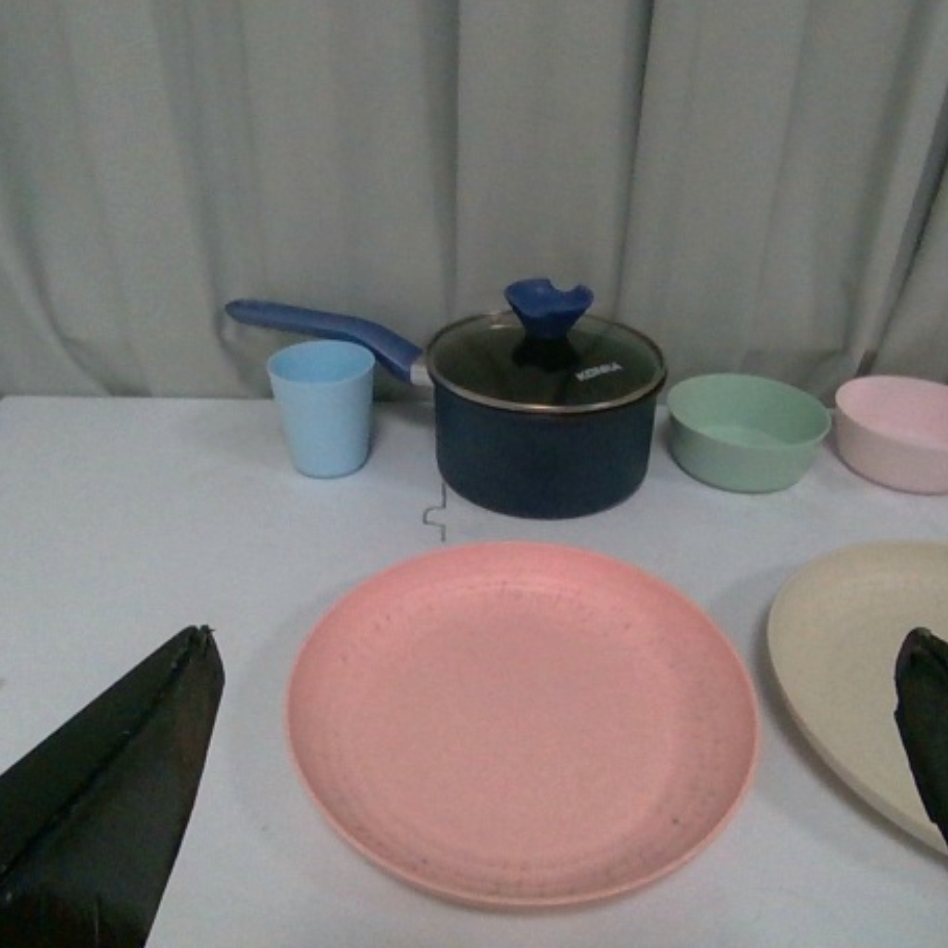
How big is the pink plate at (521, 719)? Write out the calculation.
True size ~ 22.2 cm
Opposite edges: (288, 724), (757, 724)
Size in pixels = 757 - 288 = 469 px
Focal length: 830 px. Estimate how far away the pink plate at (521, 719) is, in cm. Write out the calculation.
Distance from the camera = focal length * true size / size in pixels = 830 * 22.2 / 469 = 39.3 cm
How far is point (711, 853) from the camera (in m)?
0.363
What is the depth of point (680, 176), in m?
0.587
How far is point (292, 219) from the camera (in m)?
0.610
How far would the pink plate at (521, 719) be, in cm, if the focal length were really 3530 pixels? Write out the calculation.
Distance from the camera = focal length * true size / size in pixels = 3530 * 22.2 / 469 = 167.1 cm
